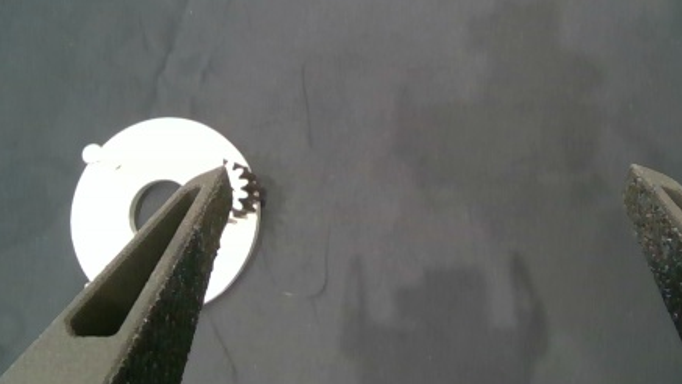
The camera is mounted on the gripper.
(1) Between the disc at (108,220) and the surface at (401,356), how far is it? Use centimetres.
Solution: It's about 22.9 centimetres.
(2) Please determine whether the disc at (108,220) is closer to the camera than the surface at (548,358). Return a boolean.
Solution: False
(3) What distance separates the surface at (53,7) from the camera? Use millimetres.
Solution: Close to 416 millimetres.
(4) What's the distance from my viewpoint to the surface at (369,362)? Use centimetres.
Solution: That's 33.2 centimetres.
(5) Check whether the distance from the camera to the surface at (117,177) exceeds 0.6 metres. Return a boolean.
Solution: False
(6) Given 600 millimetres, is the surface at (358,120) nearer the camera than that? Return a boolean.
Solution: True
